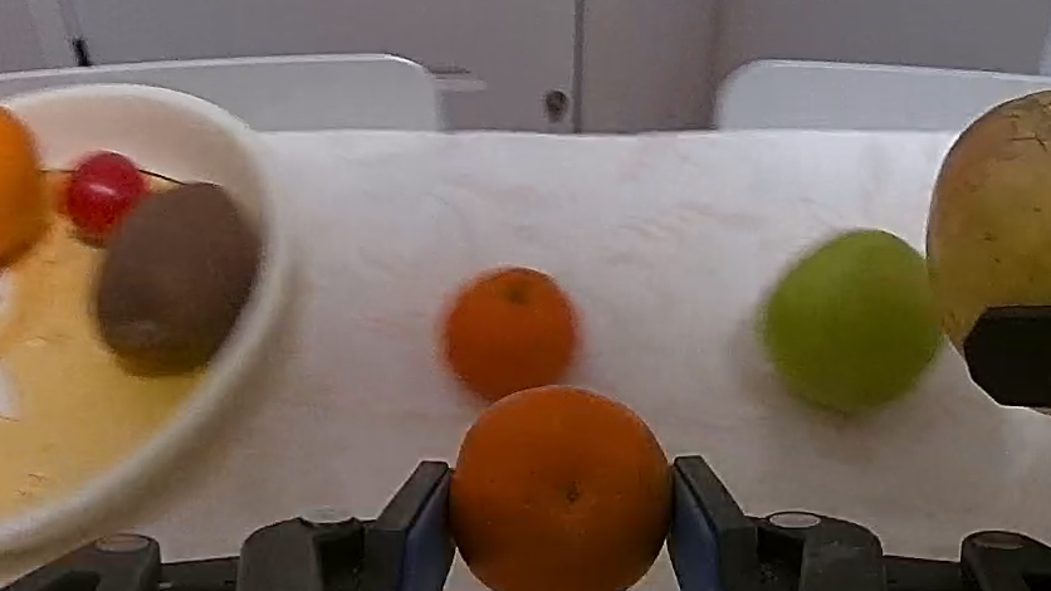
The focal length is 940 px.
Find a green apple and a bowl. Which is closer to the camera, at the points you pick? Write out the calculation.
Green apple: pixel (852, 327), depth ≈ 23.8 cm
Bowl: pixel (182, 140), depth ≈ 31.6 cm
Comparison: 23.8 < 31.6
Closer to the camera: green apple
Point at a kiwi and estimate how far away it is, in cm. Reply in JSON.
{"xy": [175, 281], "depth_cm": 24.6}
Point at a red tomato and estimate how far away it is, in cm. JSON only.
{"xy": [106, 185], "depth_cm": 29.0}
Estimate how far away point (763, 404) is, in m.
0.269
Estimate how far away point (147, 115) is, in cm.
31.8
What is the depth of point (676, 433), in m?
0.261
